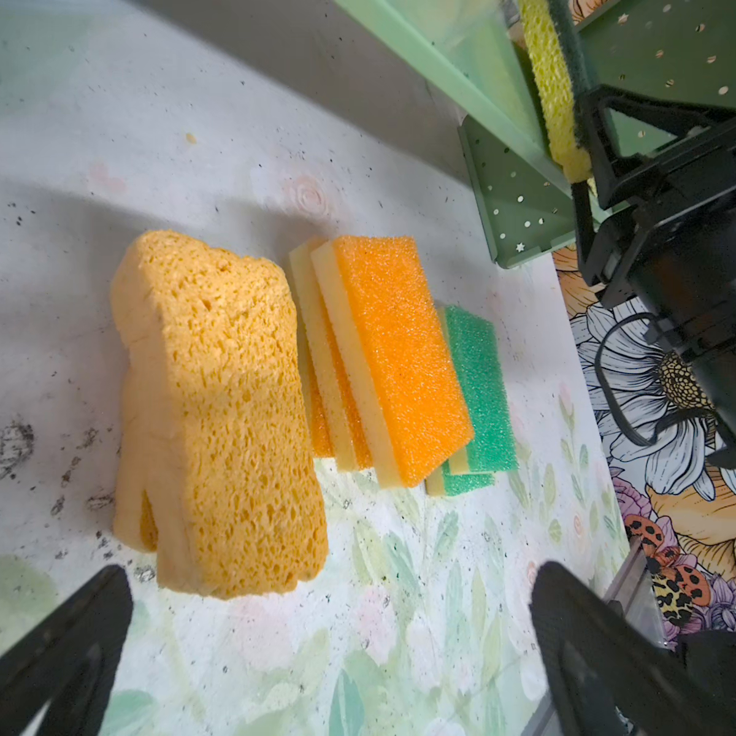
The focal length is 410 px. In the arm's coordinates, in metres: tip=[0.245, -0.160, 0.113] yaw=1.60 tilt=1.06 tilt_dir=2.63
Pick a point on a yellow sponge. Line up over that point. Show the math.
Yellow sponge: at (203, 310)
Spot straight below the gripper: (233, 581)
Offset right in the image ≈ -0.019 m
Offset up in the image ≈ 0.077 m
Image right, in the arm's axes = (cos(yaw), sin(yaw)) = (cos(1.60), sin(1.60)) = (-0.029, 1.000)
Image up, in the arm's axes = (-sin(yaw), cos(yaw)) = (-1.000, -0.029)
Move = offset right × image right + offset up × image up = -0.019 × (-0.029, 1.000) + 0.077 × (-1.000, -0.029) = (-0.076, -0.021) m
Target = tip + move = (0.245, -0.160) + (-0.076, -0.021) = (0.169, -0.181) m
Length of the move = √((-0.076)² + (-0.021)²) = 0.079 m
Lined up to begin with (within 0.02 m)? 0.079 ≥ 0.02, so no
